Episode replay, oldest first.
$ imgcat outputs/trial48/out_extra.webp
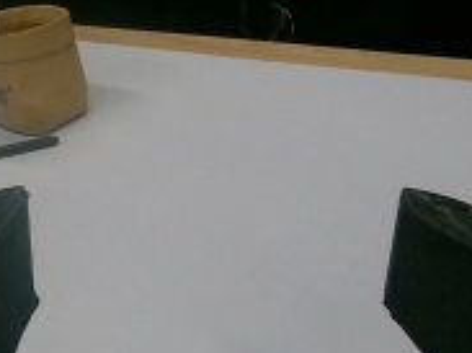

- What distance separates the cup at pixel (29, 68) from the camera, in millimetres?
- 376 millimetres
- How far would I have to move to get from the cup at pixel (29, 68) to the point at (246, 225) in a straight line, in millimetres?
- 197 millimetres
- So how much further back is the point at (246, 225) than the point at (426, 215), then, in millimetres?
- 200 millimetres
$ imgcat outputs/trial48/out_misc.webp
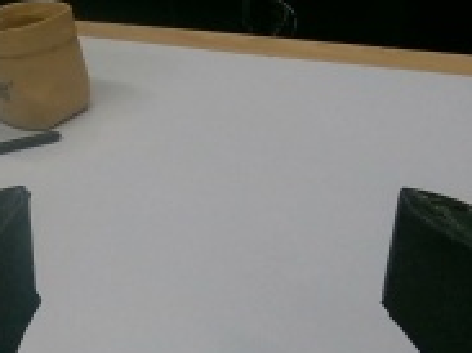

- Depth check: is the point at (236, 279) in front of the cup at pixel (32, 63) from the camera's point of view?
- yes
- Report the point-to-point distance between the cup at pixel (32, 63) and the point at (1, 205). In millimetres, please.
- 315 millimetres
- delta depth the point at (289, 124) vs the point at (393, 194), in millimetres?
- 75 millimetres
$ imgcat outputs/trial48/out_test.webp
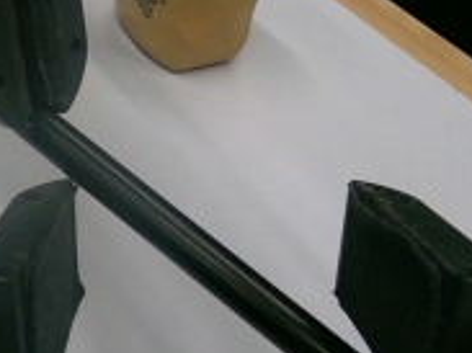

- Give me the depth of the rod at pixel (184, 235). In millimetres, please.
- 99 millimetres
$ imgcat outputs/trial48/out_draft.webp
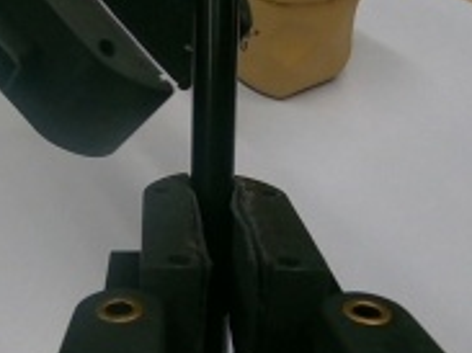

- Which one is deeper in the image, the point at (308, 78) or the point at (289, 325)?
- the point at (308, 78)
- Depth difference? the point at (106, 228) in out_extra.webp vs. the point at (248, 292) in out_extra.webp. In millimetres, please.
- 48 millimetres
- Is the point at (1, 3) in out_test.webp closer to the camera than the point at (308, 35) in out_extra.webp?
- yes
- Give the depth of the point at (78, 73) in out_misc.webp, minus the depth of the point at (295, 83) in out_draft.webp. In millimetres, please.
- 87 millimetres
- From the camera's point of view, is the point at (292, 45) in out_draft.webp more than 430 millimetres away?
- no
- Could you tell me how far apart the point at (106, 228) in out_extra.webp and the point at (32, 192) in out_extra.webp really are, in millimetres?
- 68 millimetres
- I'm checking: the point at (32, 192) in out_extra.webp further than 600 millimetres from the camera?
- no
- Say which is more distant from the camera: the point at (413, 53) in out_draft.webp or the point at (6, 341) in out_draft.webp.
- the point at (413, 53) in out_draft.webp
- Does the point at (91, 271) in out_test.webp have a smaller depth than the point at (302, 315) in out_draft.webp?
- no
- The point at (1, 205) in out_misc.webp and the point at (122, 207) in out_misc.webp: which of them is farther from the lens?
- the point at (122, 207) in out_misc.webp
